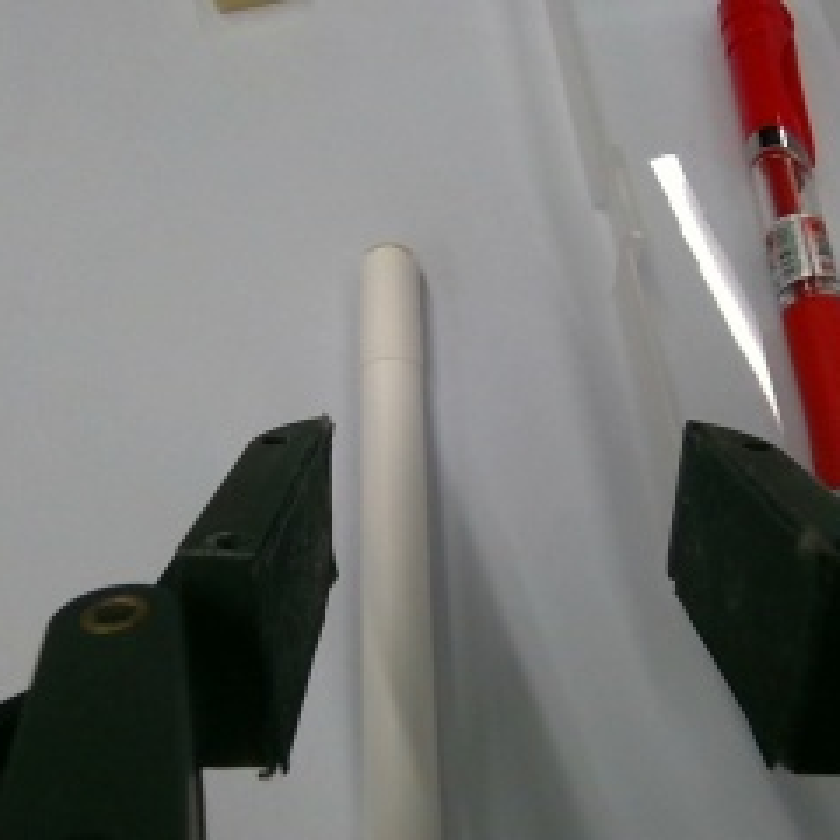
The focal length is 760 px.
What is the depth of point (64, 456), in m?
0.164
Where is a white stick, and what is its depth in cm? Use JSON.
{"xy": [400, 761], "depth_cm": 13.0}
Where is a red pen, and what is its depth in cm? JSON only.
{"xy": [782, 166], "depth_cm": 16.2}
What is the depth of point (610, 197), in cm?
17.5
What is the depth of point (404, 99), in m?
0.191
